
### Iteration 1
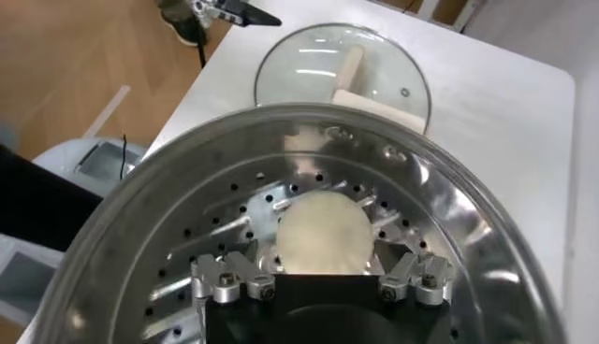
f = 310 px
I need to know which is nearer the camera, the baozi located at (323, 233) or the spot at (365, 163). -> baozi located at (323, 233)
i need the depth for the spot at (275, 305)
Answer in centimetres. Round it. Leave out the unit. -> 14
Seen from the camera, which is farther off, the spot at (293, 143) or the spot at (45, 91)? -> spot at (45, 91)

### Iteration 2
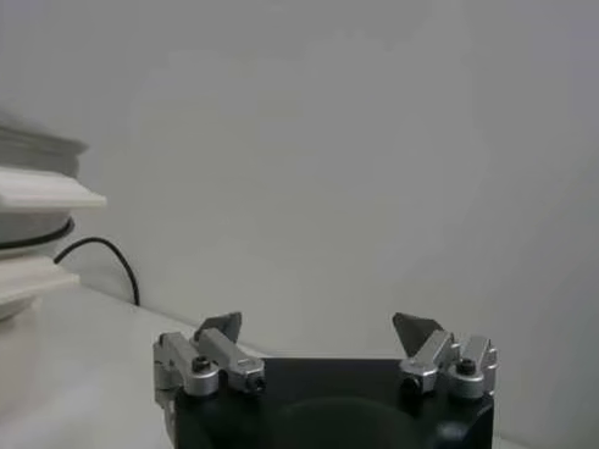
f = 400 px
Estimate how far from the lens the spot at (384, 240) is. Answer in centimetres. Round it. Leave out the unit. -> 51
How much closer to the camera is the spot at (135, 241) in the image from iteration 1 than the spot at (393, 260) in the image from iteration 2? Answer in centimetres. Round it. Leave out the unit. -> 27
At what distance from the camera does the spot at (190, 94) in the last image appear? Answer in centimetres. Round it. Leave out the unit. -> 56

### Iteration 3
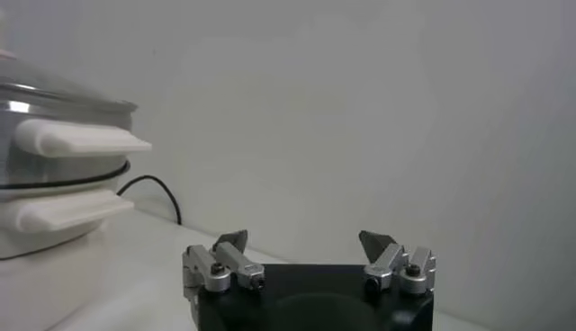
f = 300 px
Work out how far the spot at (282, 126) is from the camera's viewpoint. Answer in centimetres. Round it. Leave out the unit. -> 53
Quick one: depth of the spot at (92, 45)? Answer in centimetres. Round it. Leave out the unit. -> 62
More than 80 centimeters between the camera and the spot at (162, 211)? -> no
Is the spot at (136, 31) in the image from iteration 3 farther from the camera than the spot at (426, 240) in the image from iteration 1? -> yes
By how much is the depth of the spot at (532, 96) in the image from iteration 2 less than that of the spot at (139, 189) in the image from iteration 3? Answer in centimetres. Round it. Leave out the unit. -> 15
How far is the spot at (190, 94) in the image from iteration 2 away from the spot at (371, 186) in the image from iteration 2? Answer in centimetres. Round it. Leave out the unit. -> 28
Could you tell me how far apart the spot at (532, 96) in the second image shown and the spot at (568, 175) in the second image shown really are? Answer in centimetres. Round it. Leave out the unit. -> 10
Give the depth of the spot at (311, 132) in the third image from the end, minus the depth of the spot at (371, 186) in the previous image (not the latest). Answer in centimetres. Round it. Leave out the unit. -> -26
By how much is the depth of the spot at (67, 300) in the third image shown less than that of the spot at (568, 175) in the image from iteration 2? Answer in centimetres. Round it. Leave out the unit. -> 18
